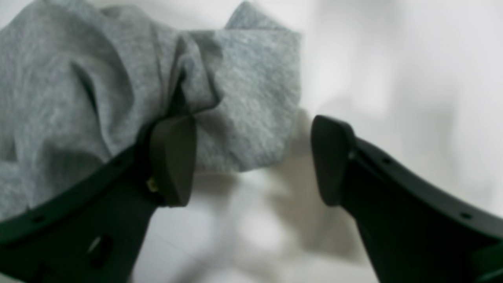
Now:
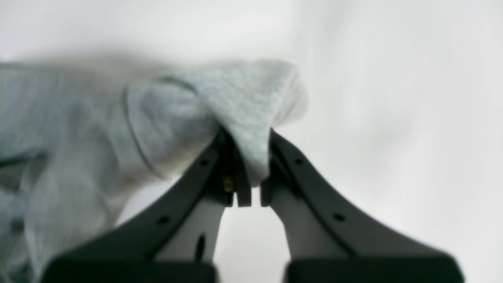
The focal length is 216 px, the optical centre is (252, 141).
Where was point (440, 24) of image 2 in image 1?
out of view
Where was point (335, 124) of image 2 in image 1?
out of view
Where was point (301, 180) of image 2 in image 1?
on the gripper
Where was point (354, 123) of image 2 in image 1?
out of view
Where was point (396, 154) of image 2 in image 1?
out of view
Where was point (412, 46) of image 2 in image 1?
out of view
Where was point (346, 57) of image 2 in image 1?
out of view
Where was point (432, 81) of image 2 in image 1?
out of view
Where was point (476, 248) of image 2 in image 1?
out of view
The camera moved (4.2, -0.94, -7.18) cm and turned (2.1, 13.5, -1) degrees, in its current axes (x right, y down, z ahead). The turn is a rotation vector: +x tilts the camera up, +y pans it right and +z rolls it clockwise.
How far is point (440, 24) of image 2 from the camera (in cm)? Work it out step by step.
Same point in image 1: out of view, so can't triangulate
Depth ≈ 20.2 cm
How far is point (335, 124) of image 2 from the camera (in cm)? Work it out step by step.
Same point in image 1: out of view, so can't triangulate
Depth ≈ 19.3 cm
